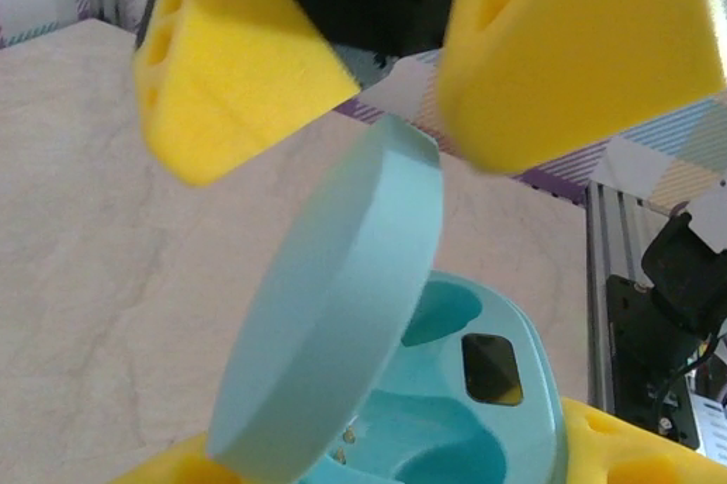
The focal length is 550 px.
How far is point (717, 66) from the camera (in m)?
0.07
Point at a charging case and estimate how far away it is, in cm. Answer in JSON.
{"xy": [456, 453], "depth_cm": 7.4}
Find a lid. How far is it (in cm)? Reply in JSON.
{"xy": [329, 327], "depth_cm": 5.2}
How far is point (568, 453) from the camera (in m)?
0.07
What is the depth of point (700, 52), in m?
0.07
